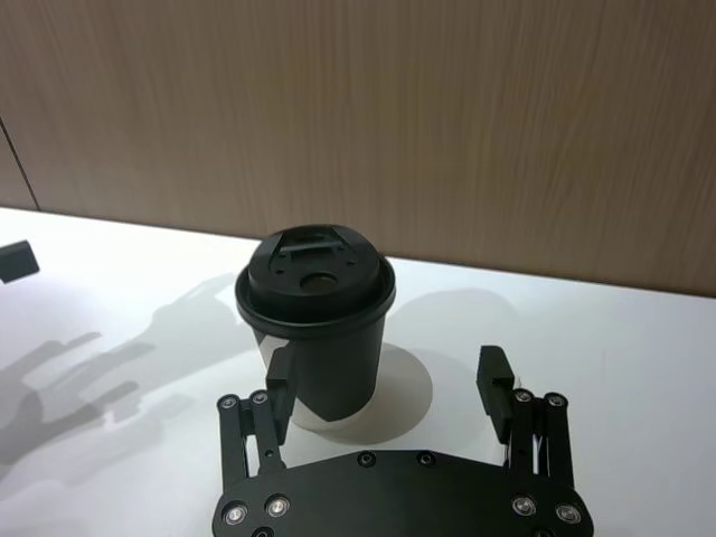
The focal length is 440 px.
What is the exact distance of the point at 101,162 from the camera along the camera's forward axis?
519 mm

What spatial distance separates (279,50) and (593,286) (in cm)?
35.3

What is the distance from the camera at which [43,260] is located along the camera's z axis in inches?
18.68

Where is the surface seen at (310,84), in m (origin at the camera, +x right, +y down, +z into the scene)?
(-0.043, -0.164, 0.394)

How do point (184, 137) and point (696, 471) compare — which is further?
point (184, 137)

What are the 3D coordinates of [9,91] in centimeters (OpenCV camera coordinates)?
(-40.5, -20.5, 50.7)

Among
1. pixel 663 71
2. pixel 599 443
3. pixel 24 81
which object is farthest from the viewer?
pixel 24 81

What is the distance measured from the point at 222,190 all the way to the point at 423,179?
224 millimetres

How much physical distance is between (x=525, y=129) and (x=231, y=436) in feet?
1.072

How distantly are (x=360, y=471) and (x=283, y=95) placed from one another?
371 mm

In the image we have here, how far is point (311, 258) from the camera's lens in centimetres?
25.0

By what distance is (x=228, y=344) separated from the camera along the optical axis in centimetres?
35.2

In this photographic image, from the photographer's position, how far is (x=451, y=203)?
0.411 meters

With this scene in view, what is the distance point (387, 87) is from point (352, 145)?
6.2cm

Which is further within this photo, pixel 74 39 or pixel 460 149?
pixel 74 39

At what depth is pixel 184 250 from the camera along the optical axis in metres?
0.491

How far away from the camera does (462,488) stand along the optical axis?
104 millimetres

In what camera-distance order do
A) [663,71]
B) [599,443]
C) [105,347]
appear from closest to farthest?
[599,443], [663,71], [105,347]

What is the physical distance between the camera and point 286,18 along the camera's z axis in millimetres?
371

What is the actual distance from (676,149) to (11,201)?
2.540 ft

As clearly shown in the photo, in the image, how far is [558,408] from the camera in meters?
0.140

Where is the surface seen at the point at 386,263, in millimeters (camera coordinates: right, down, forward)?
(16, -3, 259)
